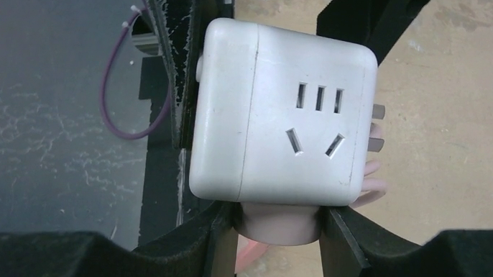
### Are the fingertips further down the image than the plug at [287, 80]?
yes

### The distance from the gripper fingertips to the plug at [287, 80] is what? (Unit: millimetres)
67

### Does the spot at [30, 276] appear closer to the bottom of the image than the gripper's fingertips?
yes

